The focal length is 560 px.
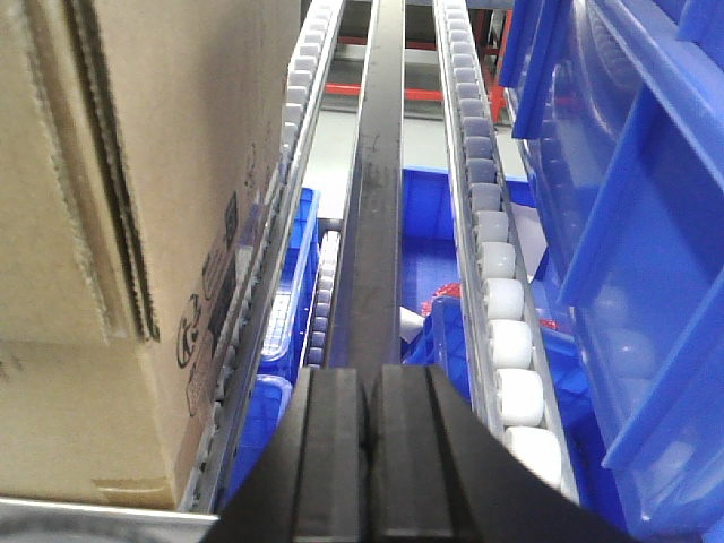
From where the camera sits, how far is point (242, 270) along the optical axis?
13.85 inches

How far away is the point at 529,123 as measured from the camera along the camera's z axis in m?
0.459

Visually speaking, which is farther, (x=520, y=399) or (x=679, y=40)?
(x=520, y=399)

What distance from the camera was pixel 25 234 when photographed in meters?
0.134

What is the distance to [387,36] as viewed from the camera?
28.20 inches

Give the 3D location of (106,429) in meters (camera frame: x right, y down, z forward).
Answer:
(-0.094, 0.065, 0.208)

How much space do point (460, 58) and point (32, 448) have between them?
23.03 inches

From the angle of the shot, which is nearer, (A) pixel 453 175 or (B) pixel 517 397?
(B) pixel 517 397

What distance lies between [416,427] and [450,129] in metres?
0.482

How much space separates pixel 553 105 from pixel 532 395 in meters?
0.212

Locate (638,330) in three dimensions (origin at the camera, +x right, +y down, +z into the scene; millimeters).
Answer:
(125, 35, 256)

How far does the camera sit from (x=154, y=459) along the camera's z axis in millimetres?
222

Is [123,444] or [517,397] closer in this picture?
[123,444]

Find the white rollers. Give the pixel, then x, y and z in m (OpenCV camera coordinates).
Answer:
(498, 284), at (0.091, 0.021, 0.373)

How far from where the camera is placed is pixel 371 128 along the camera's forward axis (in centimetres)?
52.3

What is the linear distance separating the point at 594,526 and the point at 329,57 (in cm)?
62.4

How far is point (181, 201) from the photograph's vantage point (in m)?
0.203

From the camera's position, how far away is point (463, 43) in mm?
686
